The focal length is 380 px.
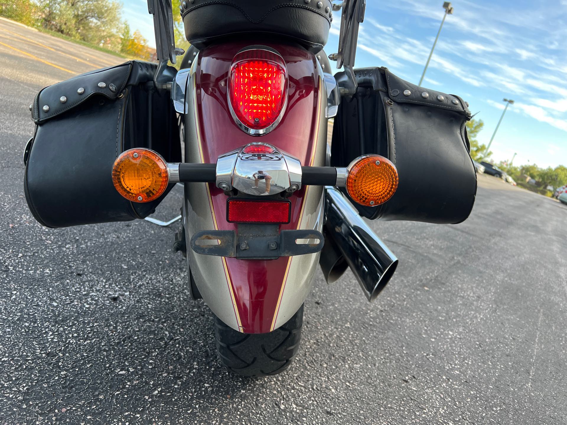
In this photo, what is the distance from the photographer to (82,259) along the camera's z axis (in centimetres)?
226

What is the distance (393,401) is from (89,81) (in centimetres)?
180

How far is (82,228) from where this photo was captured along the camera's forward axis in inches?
103

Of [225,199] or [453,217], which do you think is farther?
[453,217]

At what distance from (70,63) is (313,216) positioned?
1057 cm

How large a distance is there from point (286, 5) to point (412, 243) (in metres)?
3.21

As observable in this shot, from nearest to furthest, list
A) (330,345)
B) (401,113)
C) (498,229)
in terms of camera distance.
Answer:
(401,113), (330,345), (498,229)

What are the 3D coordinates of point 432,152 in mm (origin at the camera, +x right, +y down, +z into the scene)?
(589, -239, 1520)

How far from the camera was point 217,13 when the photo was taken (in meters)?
1.35

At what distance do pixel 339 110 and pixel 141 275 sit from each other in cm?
145

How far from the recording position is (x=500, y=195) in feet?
42.1

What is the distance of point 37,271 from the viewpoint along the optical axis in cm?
204

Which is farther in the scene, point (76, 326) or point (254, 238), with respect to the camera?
point (76, 326)

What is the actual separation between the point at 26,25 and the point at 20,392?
24.2 m

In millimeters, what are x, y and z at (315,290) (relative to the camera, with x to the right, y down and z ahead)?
(210, 510, 2494)

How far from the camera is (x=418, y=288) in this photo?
292 centimetres

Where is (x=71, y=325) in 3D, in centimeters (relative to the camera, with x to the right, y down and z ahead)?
(-95, 51, 172)

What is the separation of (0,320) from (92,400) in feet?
2.07

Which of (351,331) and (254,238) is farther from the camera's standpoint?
(351,331)

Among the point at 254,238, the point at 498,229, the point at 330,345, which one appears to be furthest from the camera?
the point at 498,229

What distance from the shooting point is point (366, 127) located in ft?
5.30

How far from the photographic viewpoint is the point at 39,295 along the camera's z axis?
1.85 meters

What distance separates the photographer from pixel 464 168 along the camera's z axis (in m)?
1.55
